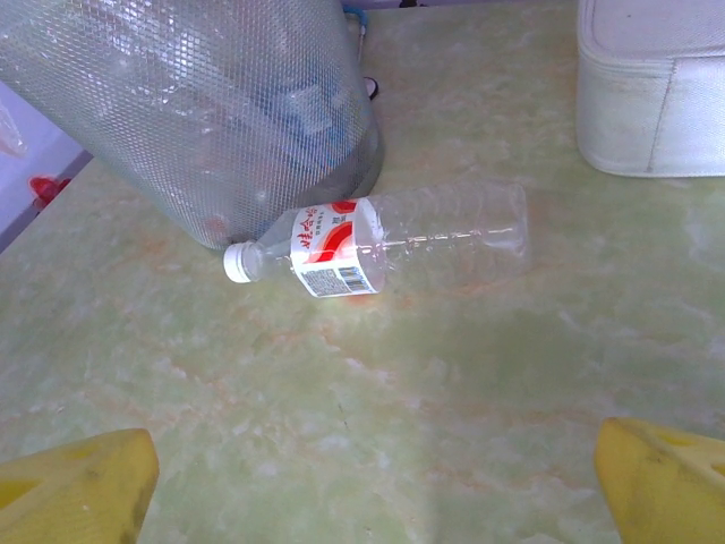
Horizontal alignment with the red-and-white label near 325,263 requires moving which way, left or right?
Left.
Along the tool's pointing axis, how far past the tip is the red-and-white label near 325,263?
205 millimeters.
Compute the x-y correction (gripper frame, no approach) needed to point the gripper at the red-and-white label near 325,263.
Left 29 millimeters and down 48 millimeters.
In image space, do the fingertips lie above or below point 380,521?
Above.
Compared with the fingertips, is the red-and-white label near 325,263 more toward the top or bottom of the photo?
Top.
